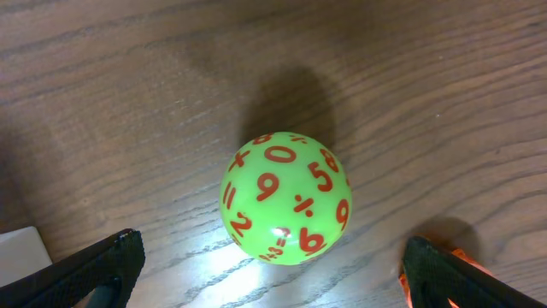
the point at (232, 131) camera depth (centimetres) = 17
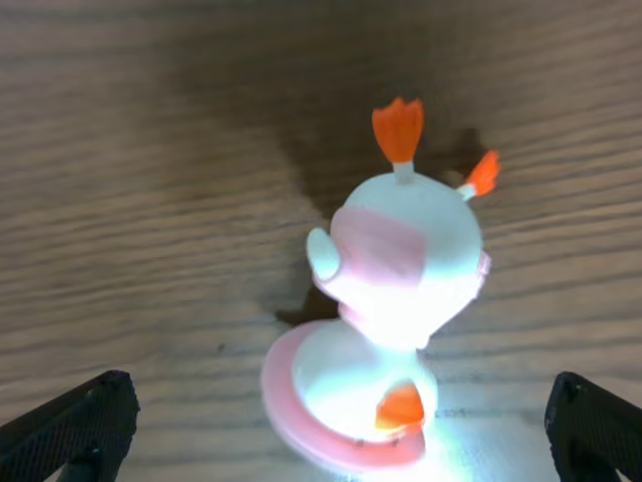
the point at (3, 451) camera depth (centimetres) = 6
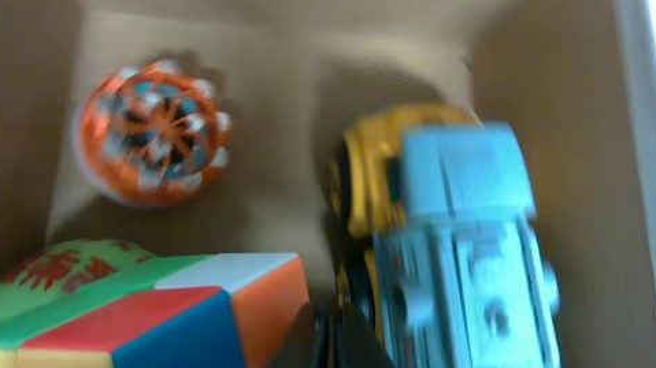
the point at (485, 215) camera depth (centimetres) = 14
